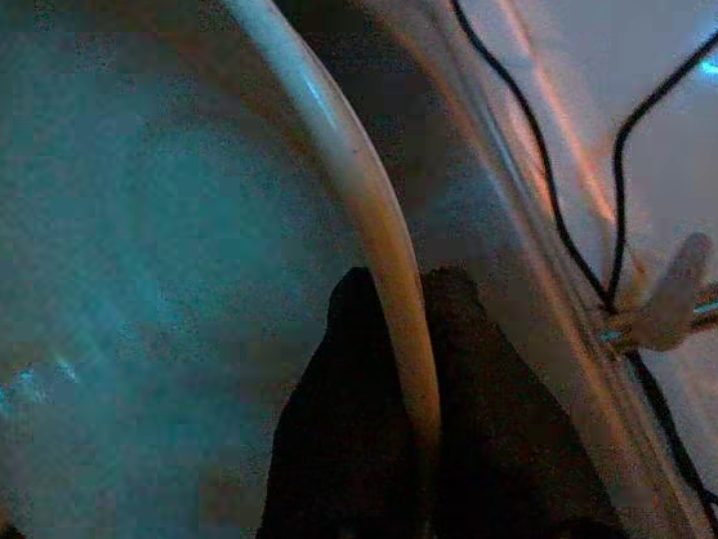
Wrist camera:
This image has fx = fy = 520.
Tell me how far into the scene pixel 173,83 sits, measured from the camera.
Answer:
Looks like 0.104 meters.
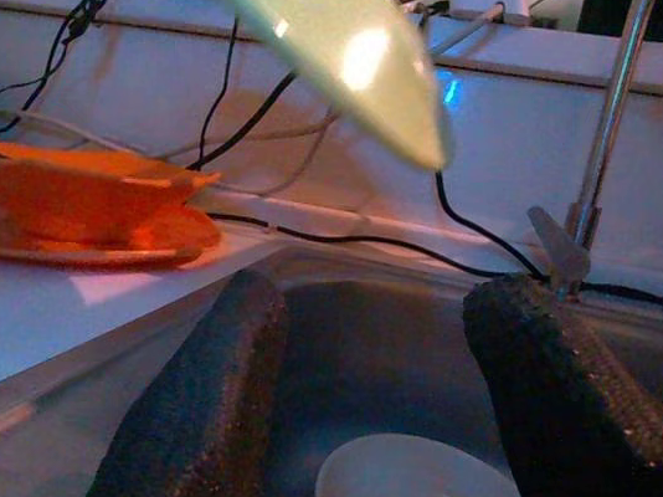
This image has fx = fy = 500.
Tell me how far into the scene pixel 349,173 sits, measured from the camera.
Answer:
Looks like 0.530 meters.
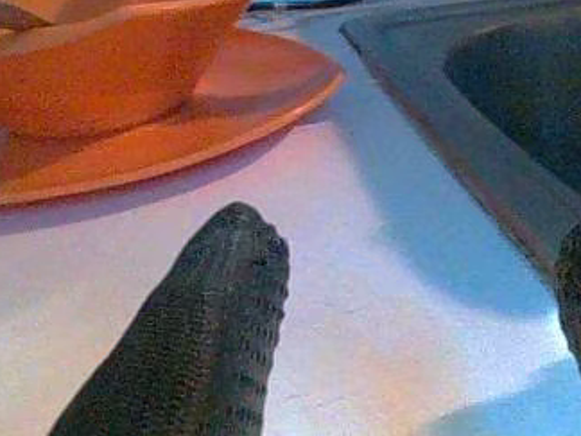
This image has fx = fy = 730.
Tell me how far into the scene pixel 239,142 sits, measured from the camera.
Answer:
Looks like 0.287 meters.
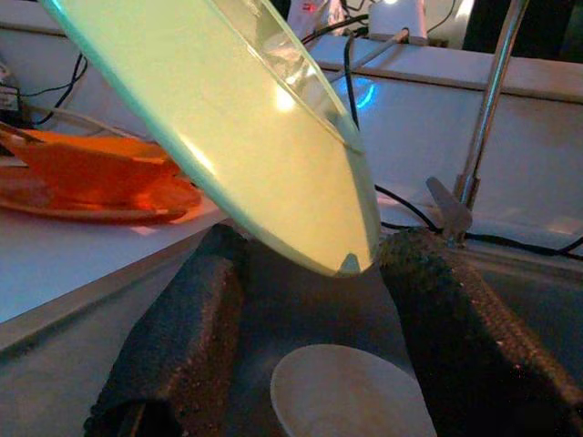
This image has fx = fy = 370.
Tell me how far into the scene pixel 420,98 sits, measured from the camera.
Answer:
Looks like 0.471 meters.
